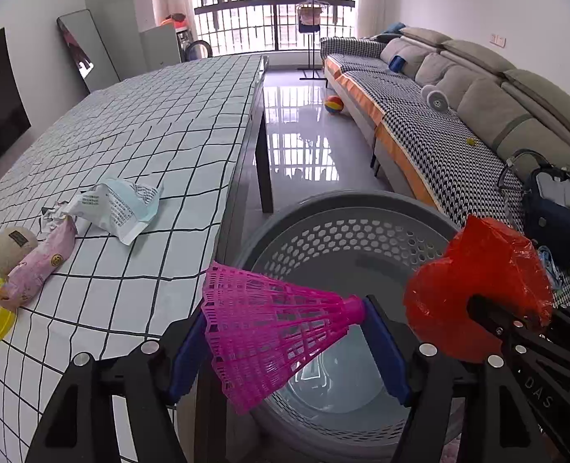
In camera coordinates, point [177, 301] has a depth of 16 centimetres.
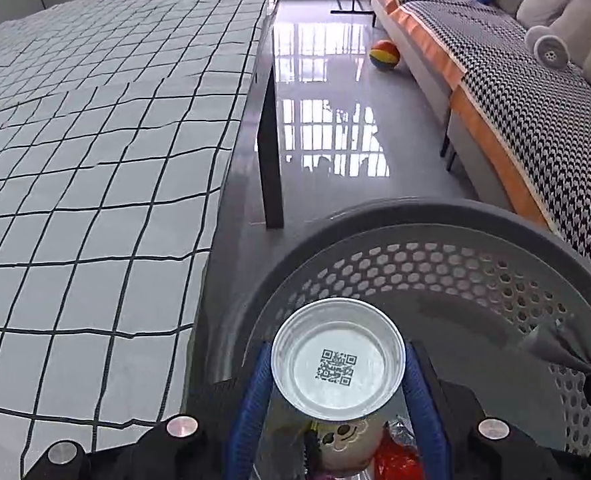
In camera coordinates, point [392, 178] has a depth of 144 centimetres.
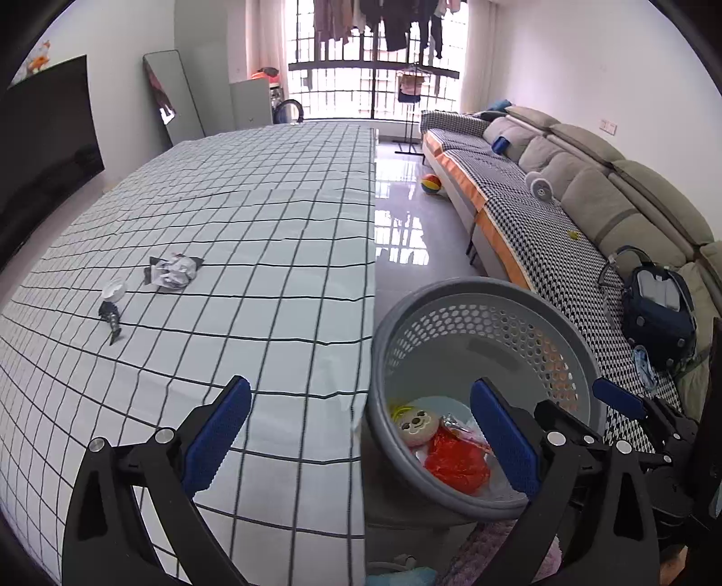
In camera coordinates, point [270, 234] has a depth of 32 centimetres.
